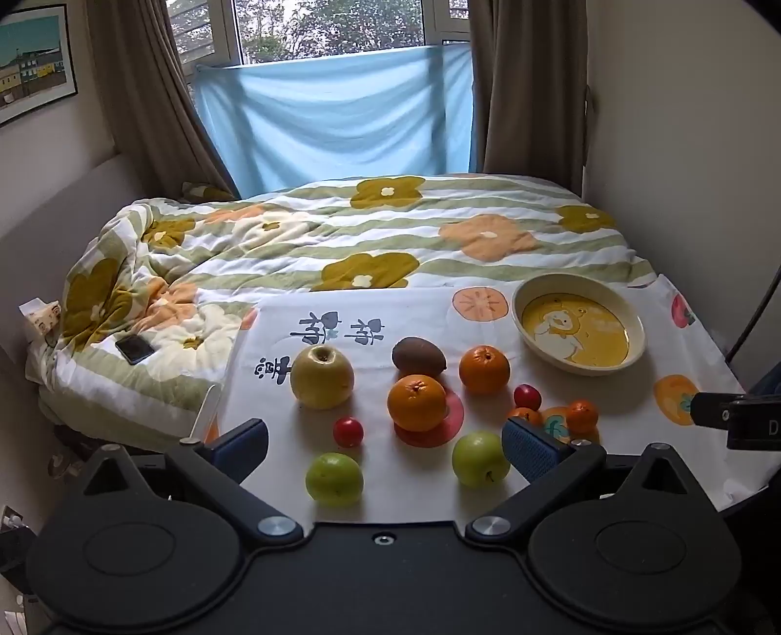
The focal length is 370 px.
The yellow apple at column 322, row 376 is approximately 7.1 centimeters in width.
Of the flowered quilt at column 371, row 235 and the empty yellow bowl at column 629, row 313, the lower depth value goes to the empty yellow bowl.
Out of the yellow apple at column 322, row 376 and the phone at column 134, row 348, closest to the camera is the yellow apple.
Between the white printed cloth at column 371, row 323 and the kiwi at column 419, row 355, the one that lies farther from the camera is the white printed cloth.
